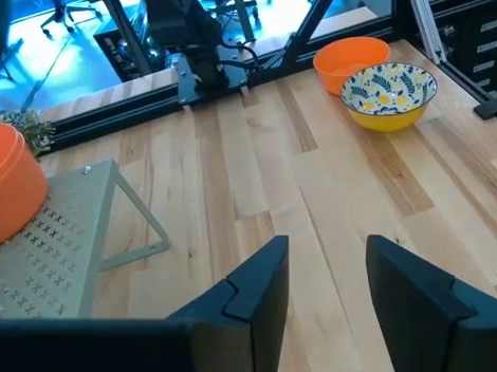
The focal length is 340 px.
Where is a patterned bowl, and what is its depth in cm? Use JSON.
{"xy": [388, 91], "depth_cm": 48.7}
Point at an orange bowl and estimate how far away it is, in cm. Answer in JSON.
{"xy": [353, 53], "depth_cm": 57.2}
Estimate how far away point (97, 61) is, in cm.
290.6
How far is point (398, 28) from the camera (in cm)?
61.4
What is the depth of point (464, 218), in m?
0.356
